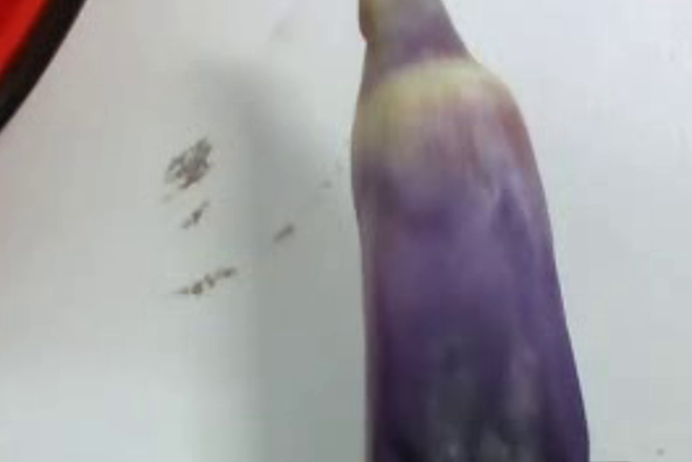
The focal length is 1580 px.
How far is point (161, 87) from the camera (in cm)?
26.6
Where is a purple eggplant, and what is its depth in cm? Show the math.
Position in the image: (478, 416)
Opposite edges: (369, 385), (576, 368)
Size in the image = √((576 − 369)² + (385 − 368)²) = 208 px
Actual size ≈ 2.5 cm
Distance from the camera = focal length × actual size ÷ size in the image = 1580 × 2.5 ÷ 208 = 19.0 cm
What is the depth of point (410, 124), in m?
0.20
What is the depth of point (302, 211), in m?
0.26
